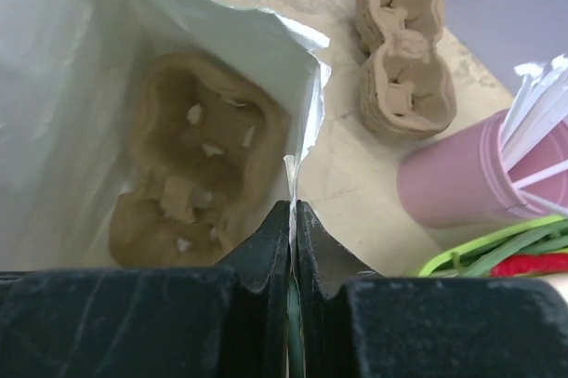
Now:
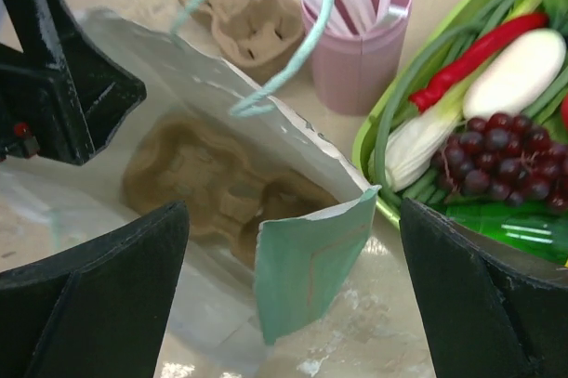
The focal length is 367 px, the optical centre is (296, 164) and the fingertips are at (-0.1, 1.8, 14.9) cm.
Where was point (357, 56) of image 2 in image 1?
[500, 206]
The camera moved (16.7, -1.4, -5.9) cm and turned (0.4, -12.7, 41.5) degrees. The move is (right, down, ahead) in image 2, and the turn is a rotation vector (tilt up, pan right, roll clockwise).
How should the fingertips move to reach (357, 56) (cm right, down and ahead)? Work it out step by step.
Match in image 1: (500, 206)
Lens distortion: small
With the camera's turn undone = (500, 206) rotated by (-0.4, 12.7, -41.5) degrees = (588, 14)
Parallax in x = 588 − 357 = 231 px
Pixels from centre = 588 − 296 = 292 px
Depth = (focal length × move right − pixels from centre × move ahead) / parallax = (367 × 16.7 − 292 × (-5.9)) / 231 = (6128.9 − (-1722.8)) / 231 = 7851.7 / 231 = 34.0 cm
Right of the camera = (x − centre x) × depth / focal length = (357 − 296) × 34.0 / 367 = 5.7 cm
Down from the camera = (y − centre y) × depth / focal length = (56 − 164) × 34.0 / 367 = -10.0 cm
Offset = (right, down, depth) − fingertips = (5.7, -10.0, 34.0) − (-0.1, 1.8, 14.9) = (5.8, -11.8, 19.1) cm
Would the fingertips close on that exact spot? no
